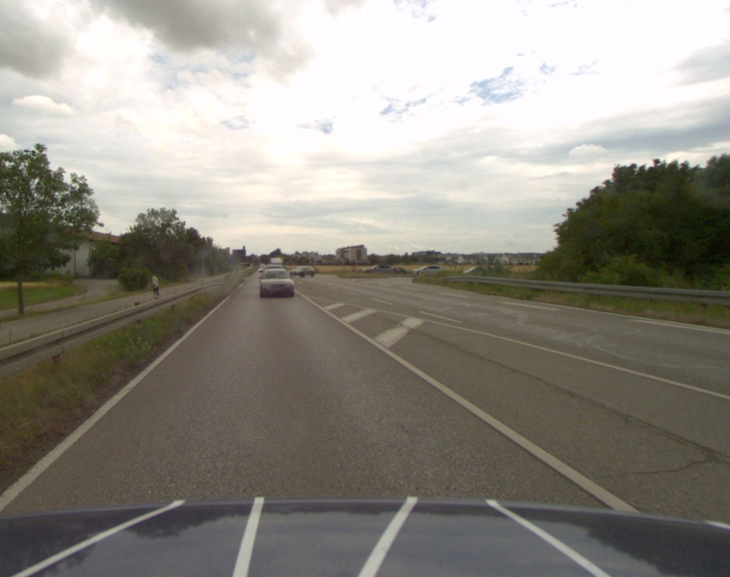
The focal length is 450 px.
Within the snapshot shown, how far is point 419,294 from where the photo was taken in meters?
24.7

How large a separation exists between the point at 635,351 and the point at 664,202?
2125 cm

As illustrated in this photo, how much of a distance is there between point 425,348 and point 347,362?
197cm

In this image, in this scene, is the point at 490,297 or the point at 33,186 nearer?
the point at 33,186

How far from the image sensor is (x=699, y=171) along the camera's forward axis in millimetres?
39283

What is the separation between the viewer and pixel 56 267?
48.5 metres

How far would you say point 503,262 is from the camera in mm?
30252

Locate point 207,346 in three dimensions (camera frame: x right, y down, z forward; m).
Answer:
(-3.36, 1.24, 9.01)

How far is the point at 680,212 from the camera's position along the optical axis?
89.2 feet

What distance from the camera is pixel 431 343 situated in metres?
9.83

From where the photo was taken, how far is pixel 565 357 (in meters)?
8.60

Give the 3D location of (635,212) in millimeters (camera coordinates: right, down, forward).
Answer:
(12886, -3882, 26366)

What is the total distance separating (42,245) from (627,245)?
27285 millimetres

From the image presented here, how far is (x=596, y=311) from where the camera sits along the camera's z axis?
15.3 m

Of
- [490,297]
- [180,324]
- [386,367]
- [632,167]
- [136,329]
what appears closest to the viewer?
[386,367]

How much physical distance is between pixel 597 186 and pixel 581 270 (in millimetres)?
21866

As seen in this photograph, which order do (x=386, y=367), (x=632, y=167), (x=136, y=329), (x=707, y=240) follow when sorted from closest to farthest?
(x=386, y=367), (x=136, y=329), (x=707, y=240), (x=632, y=167)

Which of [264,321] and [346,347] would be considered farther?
[264,321]

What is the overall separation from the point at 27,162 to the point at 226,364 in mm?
14469

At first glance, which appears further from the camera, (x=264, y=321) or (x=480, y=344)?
(x=264, y=321)

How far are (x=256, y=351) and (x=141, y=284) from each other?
90.1ft

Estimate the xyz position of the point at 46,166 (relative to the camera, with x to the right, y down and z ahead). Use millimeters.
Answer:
(-11893, -4547, 14457)

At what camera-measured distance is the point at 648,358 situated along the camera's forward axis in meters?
8.70
